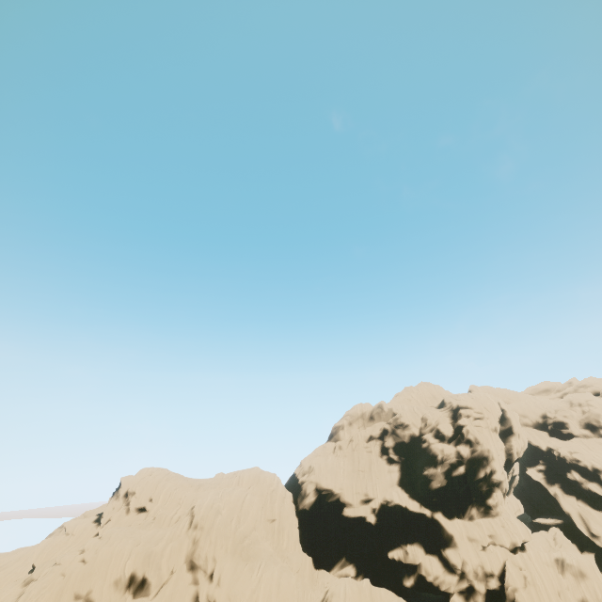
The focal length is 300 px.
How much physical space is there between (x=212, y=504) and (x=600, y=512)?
2371 inches

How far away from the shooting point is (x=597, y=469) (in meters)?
51.5

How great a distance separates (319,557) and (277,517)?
9.45 metres

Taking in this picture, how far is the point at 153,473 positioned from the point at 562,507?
2741 inches

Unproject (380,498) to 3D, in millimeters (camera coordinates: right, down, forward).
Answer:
(13401, 33225, 50750)

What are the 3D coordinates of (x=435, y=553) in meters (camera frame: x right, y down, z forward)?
(19.13, 36.05, 42.97)

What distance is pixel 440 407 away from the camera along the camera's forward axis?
60.9 metres

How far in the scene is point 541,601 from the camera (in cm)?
3525

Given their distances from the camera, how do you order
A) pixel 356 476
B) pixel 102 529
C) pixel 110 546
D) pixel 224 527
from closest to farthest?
pixel 110 546
pixel 224 527
pixel 102 529
pixel 356 476

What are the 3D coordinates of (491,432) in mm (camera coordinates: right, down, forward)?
(31562, 21742, 49875)

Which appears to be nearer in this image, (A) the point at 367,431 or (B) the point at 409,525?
(B) the point at 409,525

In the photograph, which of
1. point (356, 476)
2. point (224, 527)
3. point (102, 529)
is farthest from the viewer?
point (356, 476)

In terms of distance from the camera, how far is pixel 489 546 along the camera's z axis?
40.8 metres

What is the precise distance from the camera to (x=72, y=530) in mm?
44375

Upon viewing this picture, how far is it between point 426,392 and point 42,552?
252 feet

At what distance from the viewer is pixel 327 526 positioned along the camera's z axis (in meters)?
50.7

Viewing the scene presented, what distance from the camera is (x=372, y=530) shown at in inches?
1896

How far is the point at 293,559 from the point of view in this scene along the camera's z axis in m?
44.0

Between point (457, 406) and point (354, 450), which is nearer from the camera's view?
point (457, 406)

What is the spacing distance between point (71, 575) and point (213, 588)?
15.3 m

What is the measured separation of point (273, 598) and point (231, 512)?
13587mm

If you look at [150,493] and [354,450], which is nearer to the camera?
[150,493]

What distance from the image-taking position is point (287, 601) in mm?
33844
